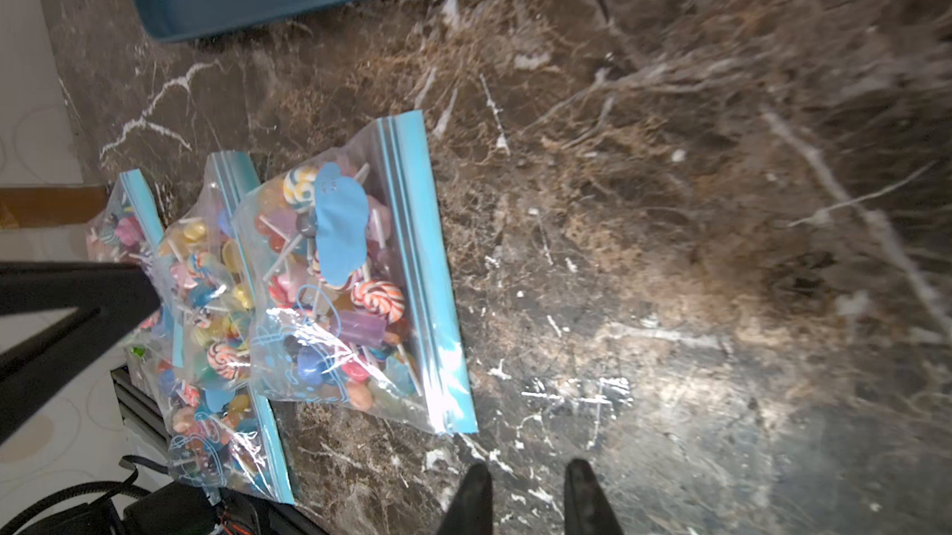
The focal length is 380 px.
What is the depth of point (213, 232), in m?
0.28
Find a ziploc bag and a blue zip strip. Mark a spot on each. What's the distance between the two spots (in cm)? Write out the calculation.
Ziploc bag: pixel (356, 335), depth ≈ 21.2 cm
Blue zip strip: pixel (405, 150), depth ≈ 18.7 cm
Offset in the image plane ≈ 9.5 cm
Depth offset = 21.2 − 18.7 = 2.5 cm
Straight-line distance = √(offset in the image plane² + depth offset²) = √(9.5² + 2.5²) = 9.8 cm
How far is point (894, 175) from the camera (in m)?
0.11
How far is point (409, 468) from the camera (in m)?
0.24
